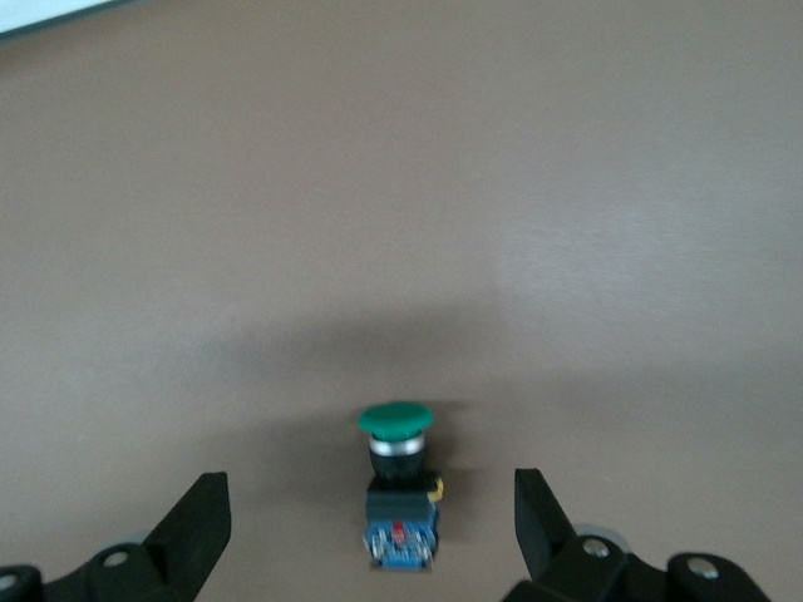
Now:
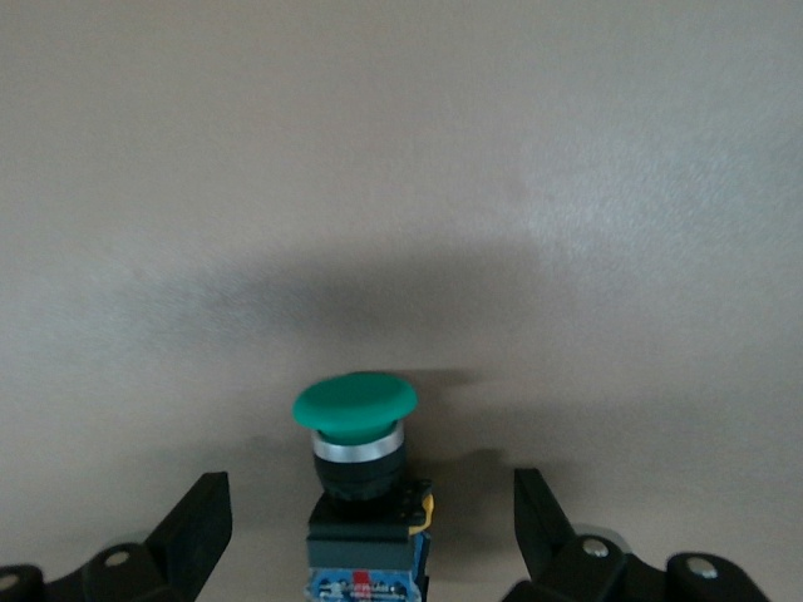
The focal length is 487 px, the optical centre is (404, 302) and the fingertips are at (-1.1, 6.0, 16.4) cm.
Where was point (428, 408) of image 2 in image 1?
[440, 423]
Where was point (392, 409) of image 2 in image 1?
[418, 423]
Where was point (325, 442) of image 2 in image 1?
[376, 442]
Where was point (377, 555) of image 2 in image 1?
[410, 512]
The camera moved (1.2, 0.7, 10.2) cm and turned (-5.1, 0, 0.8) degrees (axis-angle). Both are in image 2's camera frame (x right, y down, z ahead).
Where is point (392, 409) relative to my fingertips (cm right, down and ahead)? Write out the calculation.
In image 1: (418, 423)
Lens distortion: small
With the camera's turn undone = (418, 423) rotated by (5.1, 0, -0.8) degrees = (419, 378)
Disparity in y = 378 - 409 = -31 px
Pixels from centre = 378 - 302 = 76 px
Depth = (focal length × move down - pixels from centre × move ahead) / disparity = (487 × 0.7 - 76 × 10.2) / (-31) = (340.9 - 775.2) / (-31) = -434.3 / (-31) = 14.0 cm
Right of the camera = (x - centre x) × depth / focal length = (392 - 404) × 14.0 / 487 = -0.3 cm
Down from the camera = (y - centre y) × depth / focal length = (409 - 302) × 14.0 / 487 = 3.1 cm
Offset = (right, down, depth) - fingertips = (-0.3, 3.1, 14.0) - (-1.1, 6.0, 16.4) = (0.8, -2.9, -2.4) cm
Between the fingers? no
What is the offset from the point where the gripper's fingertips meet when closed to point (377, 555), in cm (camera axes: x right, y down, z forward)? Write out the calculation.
In image 1: (410, 512)
Lens distortion: small
With the camera's turn undone = (410, 512) rotated by (5.1, 0, -0.8) degrees = (412, 462)
Disparity in y = 462 - 555 = -93 px
Pixels from centre = 462 - 302 = 160 px
Depth = (focal length × move down - pixels from centre × move ahead) / disparity = (487 × 0.7 - 160 × 10.2) / (-93) = (340.9 - 1632) / (-93) = -1291.1 / (-93) = 13.9 cm
Right of the camera = (x - centre x) × depth / focal length = (377 - 404) × 13.9 / 487 = -0.8 cm
Down from the camera = (y - centre y) × depth / focal length = (555 - 302) × 13.9 / 487 = 7.2 cm
Offset = (right, down, depth) - fingertips = (-0.8, 7.2, 13.9) - (-1.1, 6.0, 16.4) = (0.3, 1.2, -2.5) cm
Between the fingers? maybe
